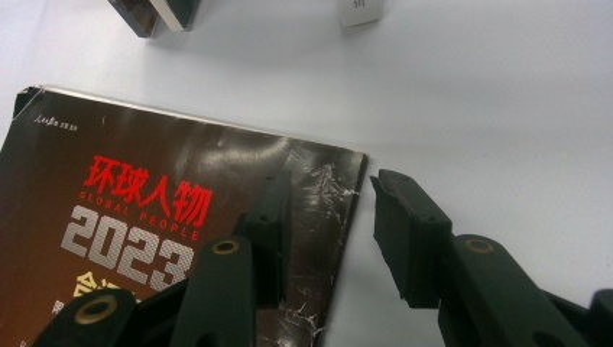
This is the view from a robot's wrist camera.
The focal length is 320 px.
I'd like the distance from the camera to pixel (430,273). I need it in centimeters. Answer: 7.3
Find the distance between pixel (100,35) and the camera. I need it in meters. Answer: 0.191
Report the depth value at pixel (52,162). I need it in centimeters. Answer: 17.4
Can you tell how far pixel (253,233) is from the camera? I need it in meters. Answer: 0.072
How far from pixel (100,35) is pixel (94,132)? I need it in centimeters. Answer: 6.7
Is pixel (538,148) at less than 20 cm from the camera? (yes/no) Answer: yes
